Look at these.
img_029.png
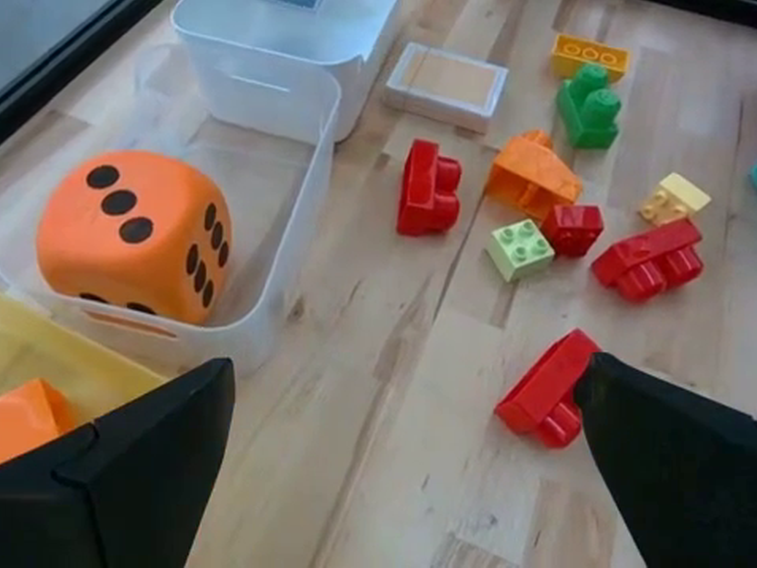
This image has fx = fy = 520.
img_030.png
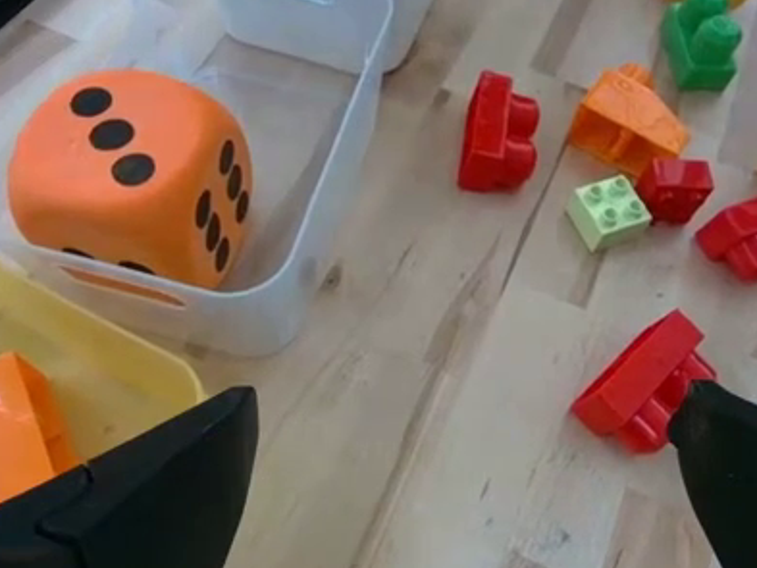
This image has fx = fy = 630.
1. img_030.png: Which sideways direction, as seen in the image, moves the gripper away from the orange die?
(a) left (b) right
(b)
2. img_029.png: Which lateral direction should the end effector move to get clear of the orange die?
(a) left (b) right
(b)
